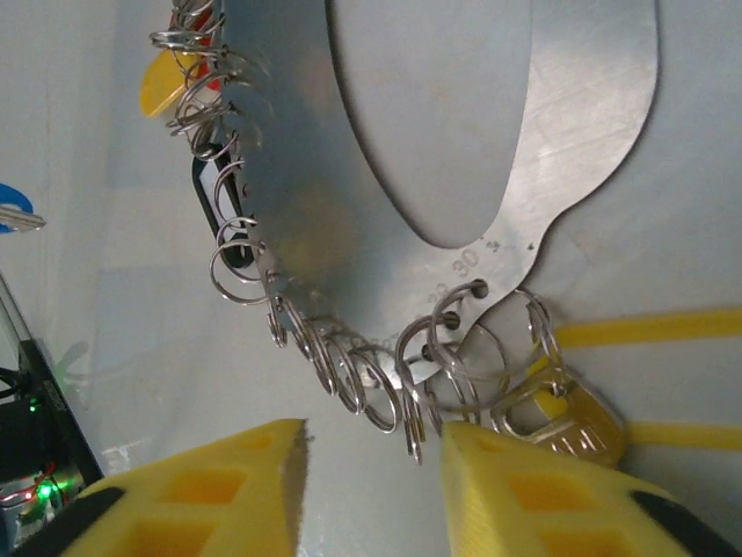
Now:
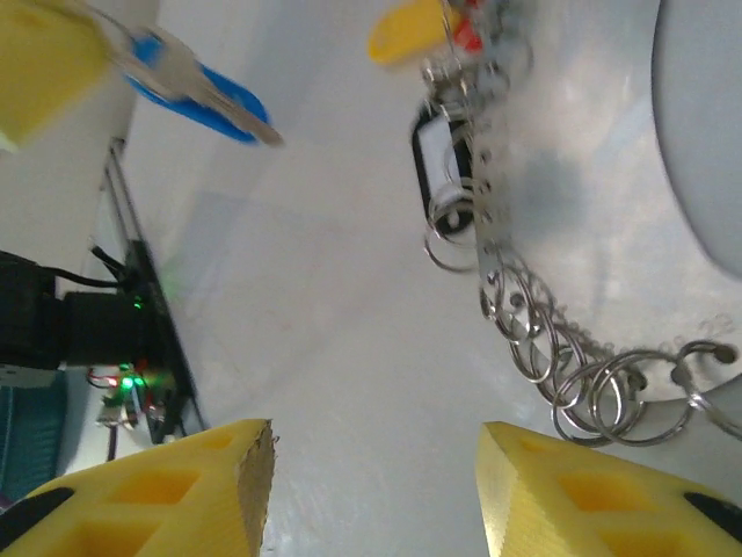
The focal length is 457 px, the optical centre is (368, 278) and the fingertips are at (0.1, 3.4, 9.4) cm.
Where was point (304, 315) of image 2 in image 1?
[164, 375]
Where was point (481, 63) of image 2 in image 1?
[223, 106]
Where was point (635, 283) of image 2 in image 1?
[377, 275]
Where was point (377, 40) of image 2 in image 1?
[145, 99]
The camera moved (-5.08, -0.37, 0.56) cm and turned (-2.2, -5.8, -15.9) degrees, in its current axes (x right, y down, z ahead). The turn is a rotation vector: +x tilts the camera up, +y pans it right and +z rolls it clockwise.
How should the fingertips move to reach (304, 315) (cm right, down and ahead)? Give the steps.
Same point in image 1: (164, 375)
Lens distortion: small
Corrected for the turn = (164, 375) rotated by (2.2, 5.8, 15.9) degrees = (202, 303)
Disparity in x = 202 - 304 = -102 px
Pixels from centre = 202 - 368 = -166 px
Depth = (focal length * move right - pixels from centre * move ahead) / disparity = (457 * (-5.08) - (-166) * 0.56) / (-102) = (-2321.56 - (-92.96)) / (-102) = -2228.6 / (-102) = 21.8 cm
Right of the camera = (x - centre x) * depth / focal length = (304 - 368) * 21.8 / 457 = -3.1 cm
Down from the camera = (y - centre y) * depth / focal length = (315 - 278) * 21.8 / 457 = 1.8 cm
From the fingertips = (right, down, depth) - fingertips = (-3.1, 1.8, 21.8) - (0.1, 3.4, 9.4) = (-3.2, -1.6, 12.4) cm
Between the fingers? no
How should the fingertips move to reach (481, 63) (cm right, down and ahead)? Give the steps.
Same point in image 1: (223, 106)
Lens distortion: small
Corrected for the turn = (223, 106) rotated by (2.2, 5.8, 15.9) degrees = (324, 63)
Disparity in x = 324 - 481 = -157 px
Pixels from centre = 324 - 368 = -44 px
Depth = (focal length * move right - pixels from centre * move ahead) / disparity = (457 * (-5.08) - (-44) * 0.56) / (-157) = (-2321.56 - (-24.64)) / (-157) = -2296.92 / (-157) = 14.6 cm
Right of the camera = (x - centre x) * depth / focal length = (481 - 368) * 14.6 / 457 = 3.6 cm
Down from the camera = (y - centre y) * depth / focal length = (63 - 278) * 14.6 / 457 = -6.9 cm
From the fingertips = (right, down, depth) - fingertips = (3.6, -6.9, 14.6) - (0.1, 3.4, 9.4) = (3.5, -10.3, 5.2) cm
Between the fingers? no
